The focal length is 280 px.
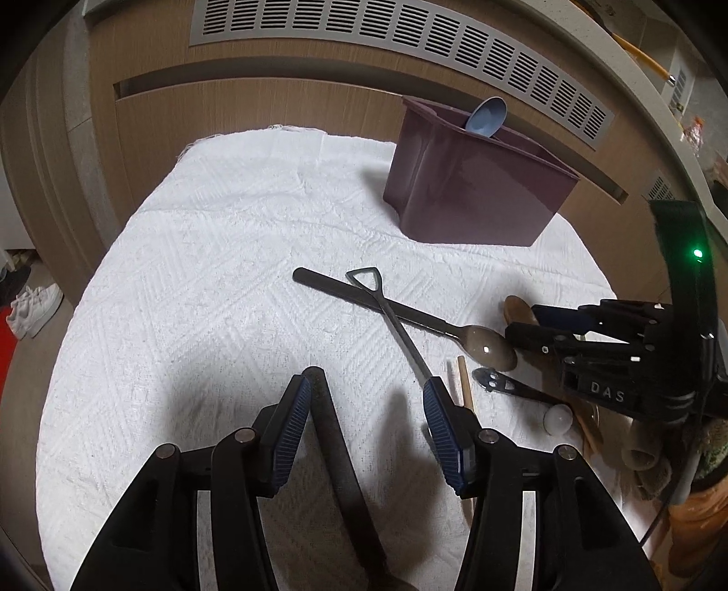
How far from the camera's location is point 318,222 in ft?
0.71

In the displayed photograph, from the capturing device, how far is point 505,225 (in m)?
0.23

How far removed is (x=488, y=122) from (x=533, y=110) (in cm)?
14.4

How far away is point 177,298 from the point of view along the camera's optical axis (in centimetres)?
14.8

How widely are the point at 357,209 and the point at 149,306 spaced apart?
18.4cm

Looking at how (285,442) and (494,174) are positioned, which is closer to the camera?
(285,442)

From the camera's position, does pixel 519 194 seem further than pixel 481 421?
Yes

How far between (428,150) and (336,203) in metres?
0.10

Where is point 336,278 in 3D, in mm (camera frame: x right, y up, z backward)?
(-19, 19, -186)

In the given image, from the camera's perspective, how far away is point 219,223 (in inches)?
7.57

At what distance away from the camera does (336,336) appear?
16.0 centimetres

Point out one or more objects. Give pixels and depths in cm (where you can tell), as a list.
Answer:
- vent (409,41)
- dark handle (336,446): 12.1 cm
- blue spoon (488,116): 20.0 cm
- maroon utensil bin (473,191): 19.3 cm
- shovel-handled utensil (391,313): 17.6 cm

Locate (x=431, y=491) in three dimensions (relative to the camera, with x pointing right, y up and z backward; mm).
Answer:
(33, -93, -116)

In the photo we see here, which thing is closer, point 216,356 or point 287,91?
point 216,356

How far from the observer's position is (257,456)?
0.236 ft

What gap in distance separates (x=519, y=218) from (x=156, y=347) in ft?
1.01

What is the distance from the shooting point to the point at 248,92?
244 millimetres

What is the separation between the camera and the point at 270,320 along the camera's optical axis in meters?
0.16
